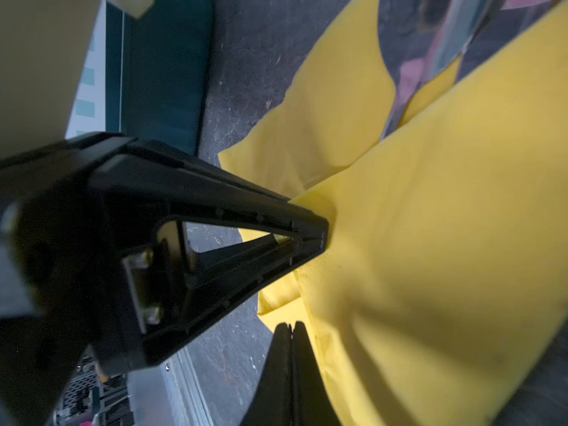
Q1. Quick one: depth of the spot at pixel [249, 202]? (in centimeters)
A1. 8.2 centimeters

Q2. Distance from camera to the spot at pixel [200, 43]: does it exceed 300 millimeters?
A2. No

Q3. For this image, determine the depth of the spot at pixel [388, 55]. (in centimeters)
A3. 8.5 centimeters

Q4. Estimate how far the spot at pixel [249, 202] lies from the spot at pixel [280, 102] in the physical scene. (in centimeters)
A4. 8.2 centimeters

